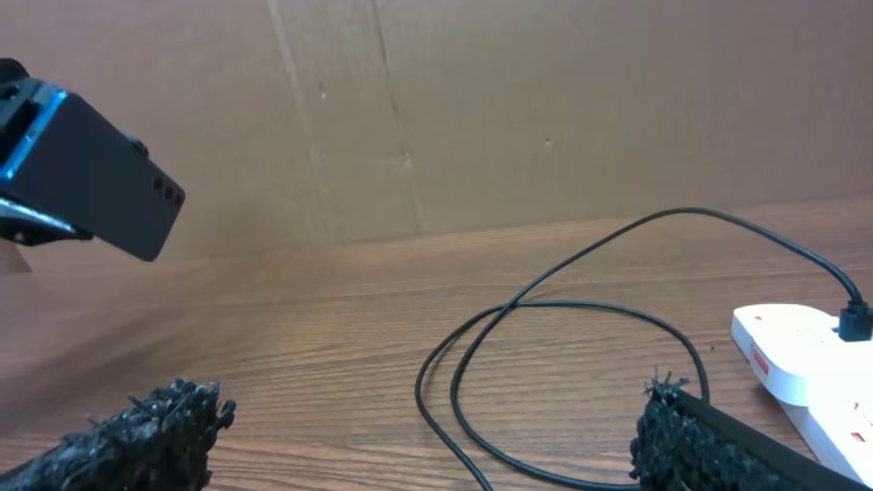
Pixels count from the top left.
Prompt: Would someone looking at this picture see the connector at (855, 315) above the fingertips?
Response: Yep.

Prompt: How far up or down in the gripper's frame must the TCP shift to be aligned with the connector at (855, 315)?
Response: For the arm to point straight at the connector at (855, 315), its up/down shift in gripper coordinates is 0.070 m down.

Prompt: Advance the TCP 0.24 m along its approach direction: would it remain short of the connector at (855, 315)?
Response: nope

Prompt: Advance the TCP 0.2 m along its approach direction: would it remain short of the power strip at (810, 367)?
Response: nope

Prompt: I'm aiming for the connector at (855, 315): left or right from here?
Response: Right, that's it.

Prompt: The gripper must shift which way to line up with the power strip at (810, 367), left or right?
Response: Right, judging by the image.

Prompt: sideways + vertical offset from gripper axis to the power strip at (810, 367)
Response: Move 0.220 m to the right and 0.101 m down.

